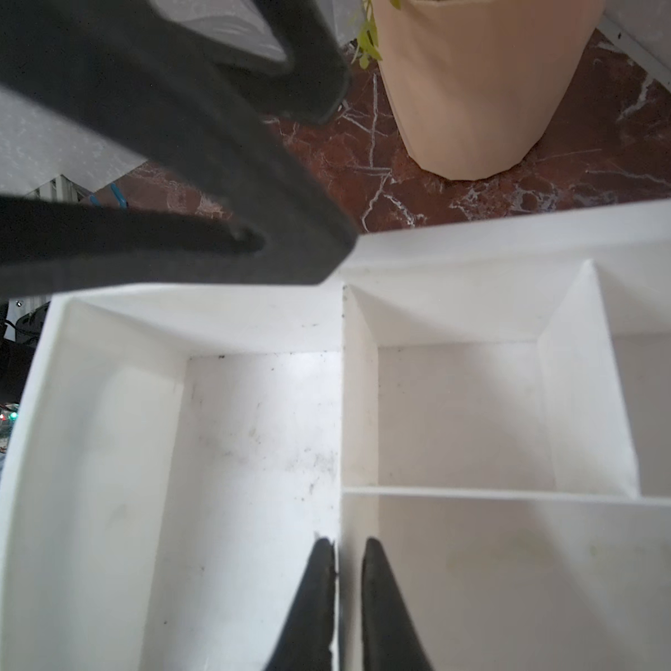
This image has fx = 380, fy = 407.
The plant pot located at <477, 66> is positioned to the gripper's right.
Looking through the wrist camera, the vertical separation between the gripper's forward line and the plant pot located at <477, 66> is 5.1 inches up.
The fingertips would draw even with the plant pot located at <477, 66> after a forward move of 10.4 inches.
